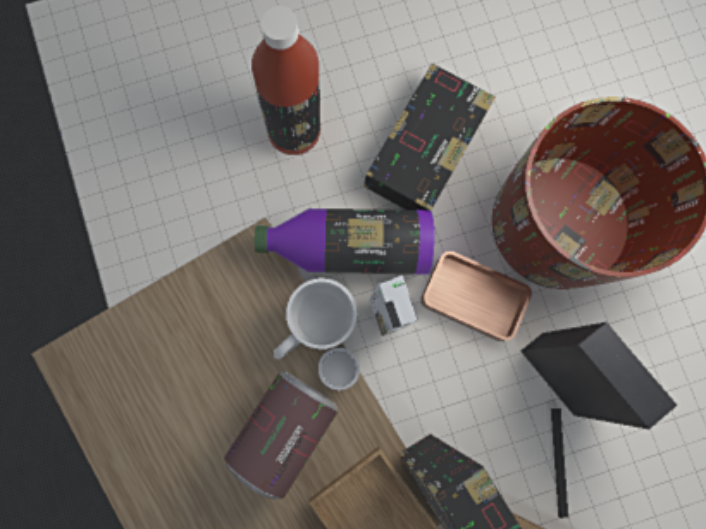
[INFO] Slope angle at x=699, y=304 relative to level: 0°
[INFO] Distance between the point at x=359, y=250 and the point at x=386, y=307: 8.3 centimetres
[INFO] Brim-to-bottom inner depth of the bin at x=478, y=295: 1.9 centimetres
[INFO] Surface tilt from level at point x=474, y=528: 0°
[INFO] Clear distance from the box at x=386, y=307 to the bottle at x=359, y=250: 1.6 centimetres
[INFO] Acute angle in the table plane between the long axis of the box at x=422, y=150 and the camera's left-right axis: 60°
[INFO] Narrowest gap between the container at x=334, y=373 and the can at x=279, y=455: 1.1 centimetres
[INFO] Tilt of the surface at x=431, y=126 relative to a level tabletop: 0°
